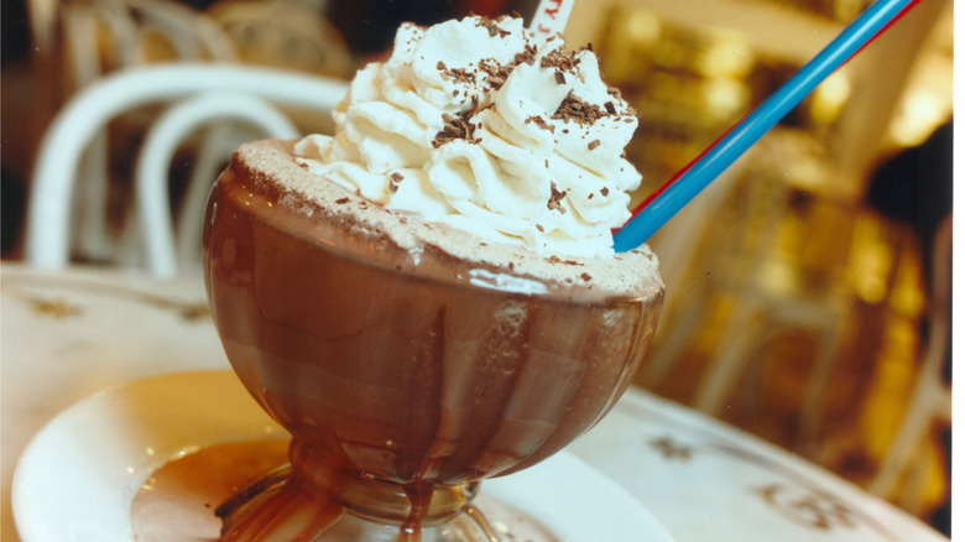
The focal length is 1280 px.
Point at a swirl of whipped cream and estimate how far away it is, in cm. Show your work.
Location: (486, 137)
Edge pixels: (338, 105), (637, 172)
Apparent span = √((637 − 338)² + (172 − 105)²) = 306 px
Actual span ≈ 9.2 cm
Distance from the camera = focal length × actual span / apparent span = 1280 × 9.2 / 306 = 38.5 cm
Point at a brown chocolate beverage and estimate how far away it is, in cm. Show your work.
Location: (412, 334)
Edge pixels: (208, 271), (620, 394)
Apparent span = √((620 − 208)² + (394 − 271)²) = 430 px
Actual span ≈ 11.7 cm
Distance from the camera = focal length × actual span / apparent span = 1280 × 11.7 / 430 = 34.8 cm
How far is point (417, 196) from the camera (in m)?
0.363
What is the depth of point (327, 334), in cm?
34.2
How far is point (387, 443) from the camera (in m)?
0.359
